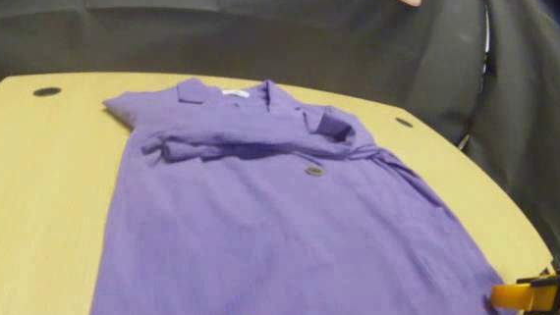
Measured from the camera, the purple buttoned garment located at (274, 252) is 10.5 in away.
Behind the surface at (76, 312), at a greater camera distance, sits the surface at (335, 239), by 6.0 in.
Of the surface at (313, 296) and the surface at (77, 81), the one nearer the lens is the surface at (313, 296).
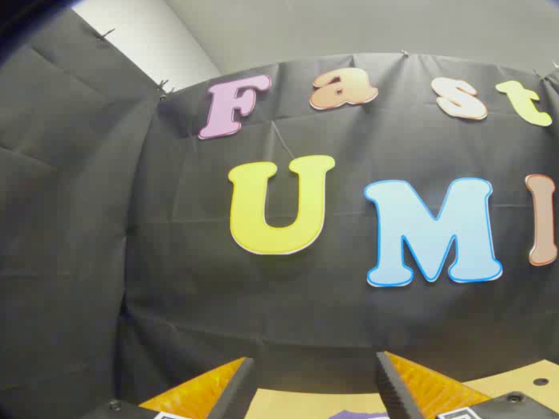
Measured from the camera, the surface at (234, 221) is 31.5 in away.
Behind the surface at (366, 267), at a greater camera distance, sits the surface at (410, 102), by 4.7 in.
